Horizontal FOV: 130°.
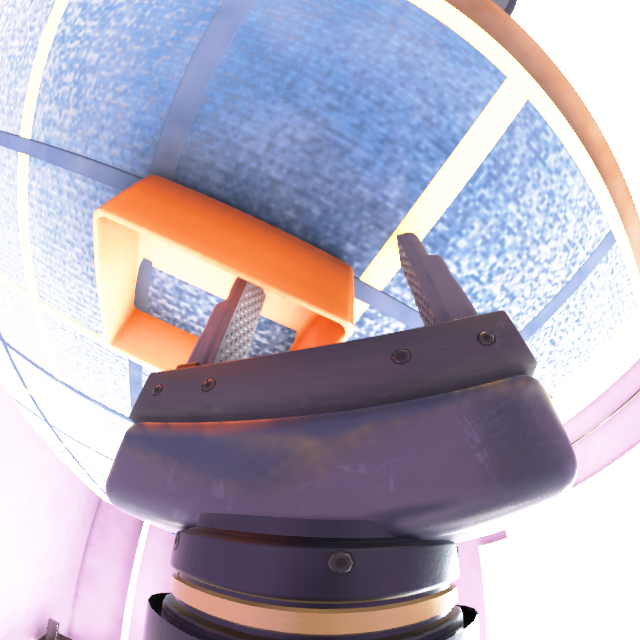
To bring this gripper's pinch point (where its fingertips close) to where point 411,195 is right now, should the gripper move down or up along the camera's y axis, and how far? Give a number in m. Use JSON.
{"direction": "up", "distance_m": 0.039}

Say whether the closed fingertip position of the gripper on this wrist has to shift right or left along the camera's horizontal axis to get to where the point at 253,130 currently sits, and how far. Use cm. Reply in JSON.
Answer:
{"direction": "left", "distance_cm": 3.8}

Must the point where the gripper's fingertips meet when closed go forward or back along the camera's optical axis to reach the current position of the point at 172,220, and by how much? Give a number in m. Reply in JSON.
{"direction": "back", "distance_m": 0.042}

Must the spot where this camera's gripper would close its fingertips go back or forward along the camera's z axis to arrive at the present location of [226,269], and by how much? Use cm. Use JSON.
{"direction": "back", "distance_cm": 4.0}

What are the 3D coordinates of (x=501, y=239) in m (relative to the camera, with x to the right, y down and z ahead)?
(0.116, -0.052, 0.150)

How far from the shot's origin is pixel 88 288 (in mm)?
184

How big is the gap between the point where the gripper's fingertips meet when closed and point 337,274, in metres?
0.009

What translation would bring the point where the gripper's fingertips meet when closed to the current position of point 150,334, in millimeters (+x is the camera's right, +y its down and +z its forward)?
(-135, 41, 38)

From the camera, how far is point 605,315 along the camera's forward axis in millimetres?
180

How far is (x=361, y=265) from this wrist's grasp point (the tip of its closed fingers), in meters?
0.027

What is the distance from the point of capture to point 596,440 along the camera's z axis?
4.844 feet

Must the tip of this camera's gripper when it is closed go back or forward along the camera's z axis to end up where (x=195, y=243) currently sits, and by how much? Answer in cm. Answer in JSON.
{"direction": "back", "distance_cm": 4.3}

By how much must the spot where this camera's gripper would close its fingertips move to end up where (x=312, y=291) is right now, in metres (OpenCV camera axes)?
(-0.007, 0.016, -0.024)

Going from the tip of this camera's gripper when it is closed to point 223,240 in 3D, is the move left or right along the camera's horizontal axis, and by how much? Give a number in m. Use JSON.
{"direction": "left", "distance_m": 0.048}

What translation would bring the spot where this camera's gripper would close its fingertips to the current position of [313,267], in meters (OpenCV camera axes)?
(-0.007, 0.003, -0.012)

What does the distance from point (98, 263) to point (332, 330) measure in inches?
5.27

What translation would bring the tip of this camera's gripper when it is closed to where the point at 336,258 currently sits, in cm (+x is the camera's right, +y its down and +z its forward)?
(0.6, -0.6, 0.5)

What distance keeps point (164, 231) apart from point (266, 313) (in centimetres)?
10.0

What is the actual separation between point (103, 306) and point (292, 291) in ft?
0.407

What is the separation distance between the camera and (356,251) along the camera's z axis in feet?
0.535
